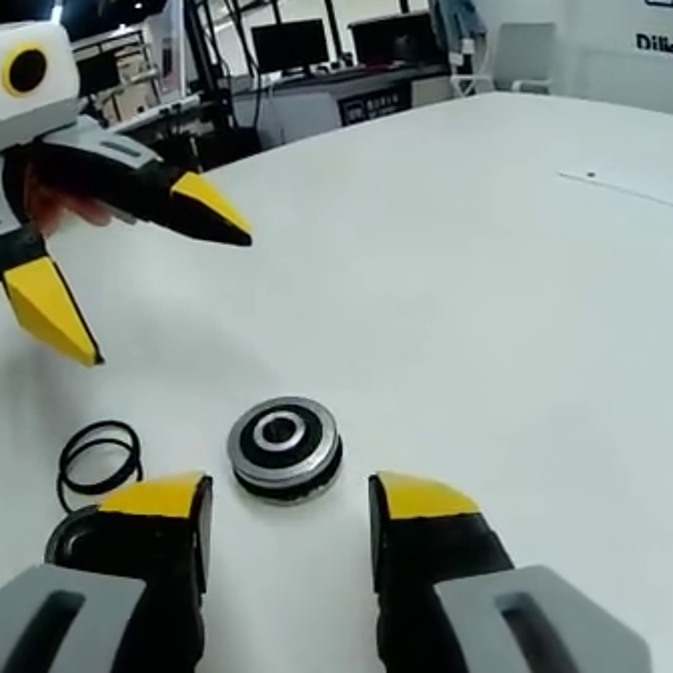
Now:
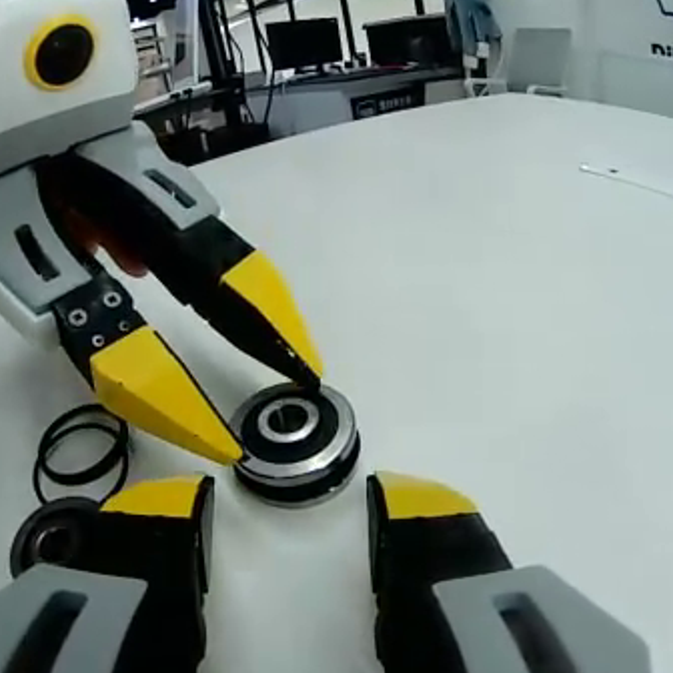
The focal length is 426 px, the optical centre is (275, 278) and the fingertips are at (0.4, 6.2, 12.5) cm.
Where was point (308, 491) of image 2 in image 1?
[299, 491]
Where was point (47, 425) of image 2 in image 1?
[66, 440]
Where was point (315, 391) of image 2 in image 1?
[302, 405]
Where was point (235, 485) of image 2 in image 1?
[234, 487]
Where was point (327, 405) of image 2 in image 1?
[312, 417]
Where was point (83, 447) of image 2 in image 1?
[101, 460]
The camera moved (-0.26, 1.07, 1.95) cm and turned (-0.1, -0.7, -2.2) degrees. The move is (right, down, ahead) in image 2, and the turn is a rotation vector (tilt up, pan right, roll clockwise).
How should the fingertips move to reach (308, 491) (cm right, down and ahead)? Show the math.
Same point in image 1: (299, 491)
Lens distortion: too large to triangulate
Depth by eye ≈ 11.6 cm
Right of the camera ≈ 1.0 cm
Down from the camera ≈ 6.4 cm
From the fingertips = (right, down, depth) − fingertips = (1.0, 6.4, 11.6) − (0.4, 6.2, 12.5) = (0.6, 0.2, -0.9) cm
Between the fingers? yes
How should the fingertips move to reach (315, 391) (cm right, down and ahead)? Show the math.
Same point in image 1: (302, 405)
Lens distortion: too large to triangulate
Depth by eye ≈ 13.7 cm
Right of the camera = (x − centre x) × depth ÷ focal length = (315 − 275) × 13.7 ÷ 426 = 1.3 cm
Down from the camera = (y − centre y) × depth ÷ focal length = (391 − 278) × 13.7 ÷ 426 = 3.6 cm
From the fingertips = (right, down, depth) − fingertips = (1.3, 3.6, 13.7) − (0.4, 6.2, 12.5) = (0.9, -2.6, 1.2) cm
Between the fingers? no
